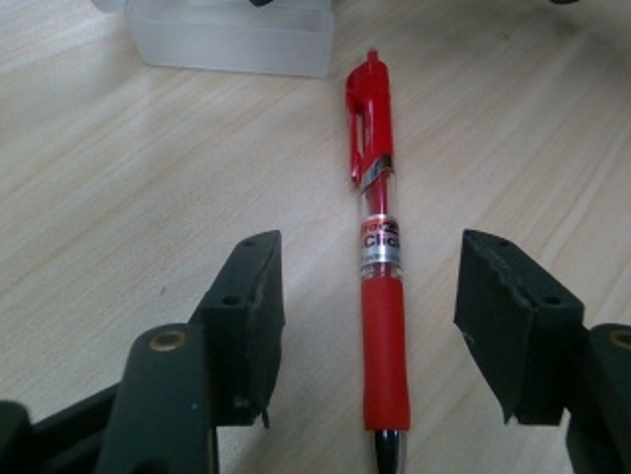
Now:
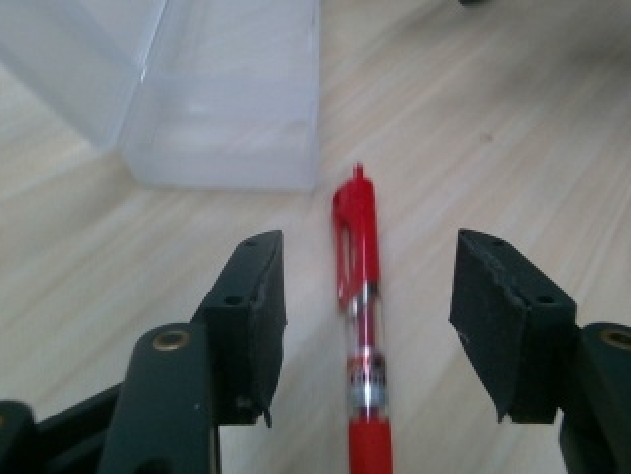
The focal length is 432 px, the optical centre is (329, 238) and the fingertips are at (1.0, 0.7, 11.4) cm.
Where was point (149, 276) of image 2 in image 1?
[157, 149]
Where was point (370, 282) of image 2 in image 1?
[383, 157]
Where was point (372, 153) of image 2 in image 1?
[386, 45]
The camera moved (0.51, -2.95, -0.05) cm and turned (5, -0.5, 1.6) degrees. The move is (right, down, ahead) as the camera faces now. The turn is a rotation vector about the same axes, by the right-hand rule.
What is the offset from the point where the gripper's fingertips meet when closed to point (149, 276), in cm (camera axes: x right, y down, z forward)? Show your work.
In image 1: (157, 149)
Lens distortion: small
Corrected for the turn = (157, 149) rotated by (-5, 0.5, -1.6) degrees = (162, 193)
Shift in y = 193 - 276 = -83 px
Pixels from centre = 193 - 238 = -45 px
Depth = (focal length * move down - pixels from centre * move ahead) / shift = (432 * (-2.95) - (-45) * (-0.05)) / (-83) = (-1274.4 - 2.25) / (-83) = -1276.65 / (-83) = 15.4 cm
Right of the camera = (x - centre x) * depth / focal length = (149 - 329) * 15.4 / 432 = -6.4 cm
Down from the camera = (y - centre y) * depth / focal length = (276 - 238) * 15.4 / 432 = 1.4 cm
From the fingertips = (right, down, depth) - fingertips = (-6.4, 1.4, 15.4) - (1.0, 0.7, 11.4) = (-7.4, 0.7, 4.0) cm
Is that point where the fingertips would close? no
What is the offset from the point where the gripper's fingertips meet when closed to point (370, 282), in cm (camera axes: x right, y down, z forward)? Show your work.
In image 1: (383, 157)
Lens distortion: small
Corrected for the turn = (383, 157) rotated by (-5, 0.5, -1.6) degrees = (384, 194)
Shift in y = 194 - 282 = -88 px
Pixels from centre = 194 - 238 = -44 px
Depth = (focal length * move down - pixels from centre * move ahead) / shift = (432 * (-2.95) - (-44) * (-0.05)) / (-88) = (-1274.4 - 2.2) / (-88) = -1276.6 / (-88) = 14.5 cm
Right of the camera = (x - centre x) * depth / focal length = (370 - 329) * 14.5 / 432 = 1.4 cm
Down from the camera = (y - centre y) * depth / focal length = (282 - 238) * 14.5 / 432 = 1.5 cm
From the fingertips = (right, down, depth) - fingertips = (1.4, 1.5, 14.5) - (1.0, 0.7, 11.4) = (0.4, 0.8, 3.1) cm
Is that point where the fingertips would close? no
